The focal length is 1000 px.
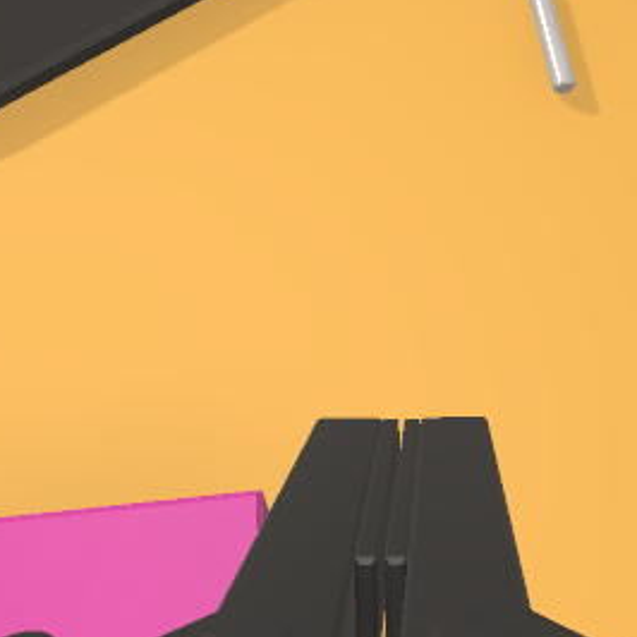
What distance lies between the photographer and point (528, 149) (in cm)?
23.8

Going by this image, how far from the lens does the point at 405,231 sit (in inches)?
9.09

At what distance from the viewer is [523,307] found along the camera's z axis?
0.737 ft

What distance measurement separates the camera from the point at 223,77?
0.803 ft

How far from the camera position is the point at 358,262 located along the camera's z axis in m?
0.229

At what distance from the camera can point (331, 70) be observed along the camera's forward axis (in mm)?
245

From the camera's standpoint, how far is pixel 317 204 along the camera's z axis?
233mm

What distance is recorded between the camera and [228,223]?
0.232m

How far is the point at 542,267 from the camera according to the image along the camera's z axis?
228 mm

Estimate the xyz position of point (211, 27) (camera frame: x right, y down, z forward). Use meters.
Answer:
(-0.027, -0.073, 0.249)
